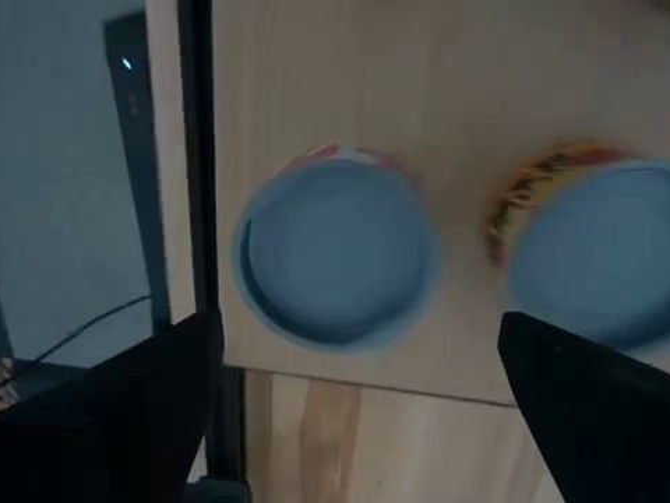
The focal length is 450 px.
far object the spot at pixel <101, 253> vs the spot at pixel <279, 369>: the spot at pixel <101, 253>
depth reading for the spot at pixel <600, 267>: 13.6cm
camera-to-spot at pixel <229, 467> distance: 26.4cm
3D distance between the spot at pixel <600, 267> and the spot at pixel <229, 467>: 22.8cm
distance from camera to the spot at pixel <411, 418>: 24.9cm
